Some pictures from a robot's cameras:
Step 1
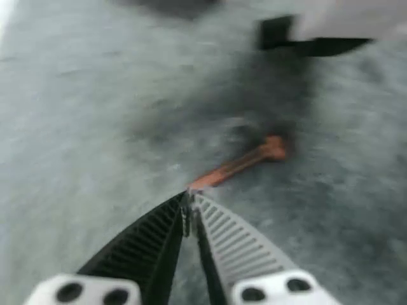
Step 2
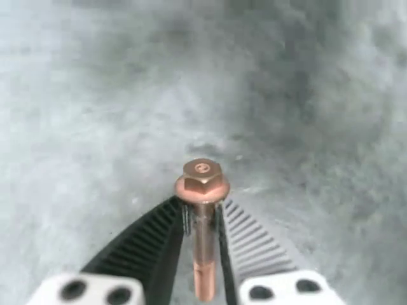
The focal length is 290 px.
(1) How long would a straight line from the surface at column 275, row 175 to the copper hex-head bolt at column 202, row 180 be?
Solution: 2.2 in.
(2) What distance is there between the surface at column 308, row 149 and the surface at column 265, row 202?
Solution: 1.5 in.
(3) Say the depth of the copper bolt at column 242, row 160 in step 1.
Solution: 7.7 in.
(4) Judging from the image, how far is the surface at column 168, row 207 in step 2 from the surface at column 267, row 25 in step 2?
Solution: 3.8 in.
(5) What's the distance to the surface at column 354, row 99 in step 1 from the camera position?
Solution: 6.6 in.
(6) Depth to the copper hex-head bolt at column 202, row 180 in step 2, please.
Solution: 4.3 in.
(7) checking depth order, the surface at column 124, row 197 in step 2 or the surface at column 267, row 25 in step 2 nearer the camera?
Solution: The surface at column 267, row 25 in step 2.
